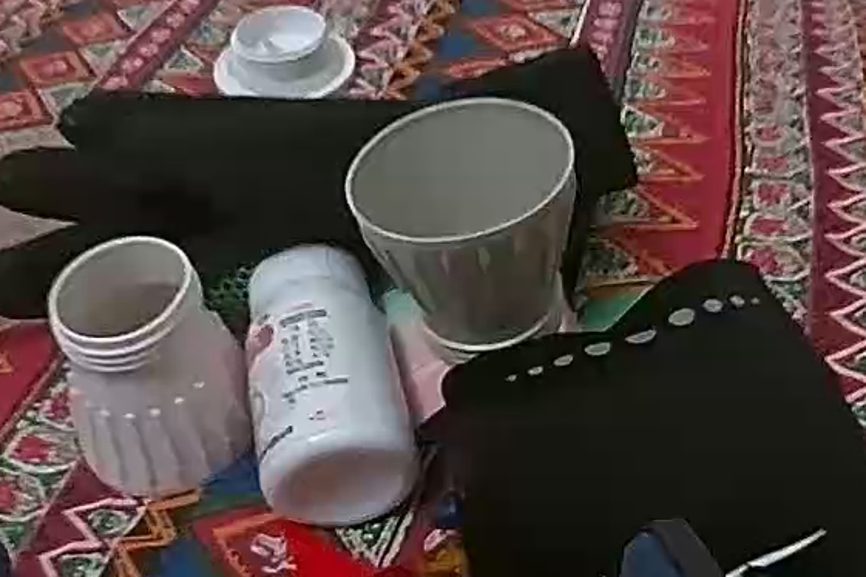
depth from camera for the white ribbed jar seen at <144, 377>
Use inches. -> Depth: 10.6 in.
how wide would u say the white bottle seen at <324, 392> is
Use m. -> Looks like 0.046 m.
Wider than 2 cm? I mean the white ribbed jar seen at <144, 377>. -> yep
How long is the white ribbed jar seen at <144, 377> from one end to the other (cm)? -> 8.0 cm, roughly.
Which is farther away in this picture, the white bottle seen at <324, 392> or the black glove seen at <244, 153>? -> The black glove is more distant.
